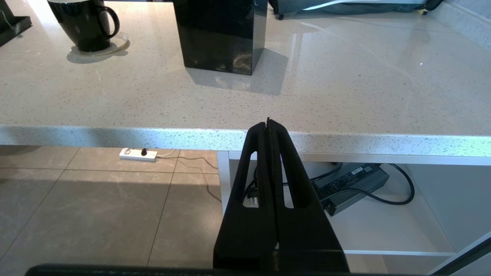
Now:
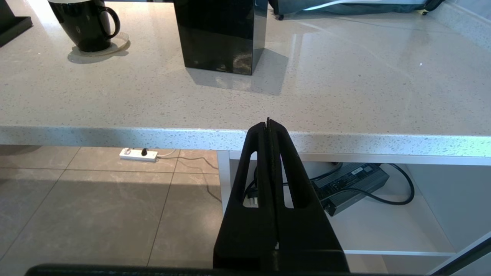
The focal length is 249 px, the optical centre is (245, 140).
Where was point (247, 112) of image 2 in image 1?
[247, 112]
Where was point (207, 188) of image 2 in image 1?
[207, 188]
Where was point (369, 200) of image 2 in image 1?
[369, 200]
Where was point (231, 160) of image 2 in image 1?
[230, 160]
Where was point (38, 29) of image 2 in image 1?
[37, 29]
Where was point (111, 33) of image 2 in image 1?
[110, 32]
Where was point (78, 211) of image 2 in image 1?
[78, 211]
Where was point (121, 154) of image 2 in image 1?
[121, 154]
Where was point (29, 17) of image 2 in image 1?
[28, 17]
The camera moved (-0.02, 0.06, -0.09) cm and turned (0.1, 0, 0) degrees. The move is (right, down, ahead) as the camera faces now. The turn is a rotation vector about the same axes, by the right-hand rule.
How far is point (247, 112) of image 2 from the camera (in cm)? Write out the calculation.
Match in image 1: (247, 112)
Lens distortion: small
Corrected for the turn = (247, 112) rotated by (-0.1, 0, 0) degrees = (247, 112)
Disparity in x = 247 − 247 = 0 px, too small to triangulate
Depth ≈ 34.3 cm
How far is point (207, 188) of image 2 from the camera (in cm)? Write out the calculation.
Match in image 1: (207, 188)
Lens distortion: small
Corrected for the turn = (207, 188) rotated by (-0.1, 0, 0) degrees = (207, 188)
Disparity in x = 207 − 207 = 0 px, too small to triangulate
Depth ≈ 125.9 cm
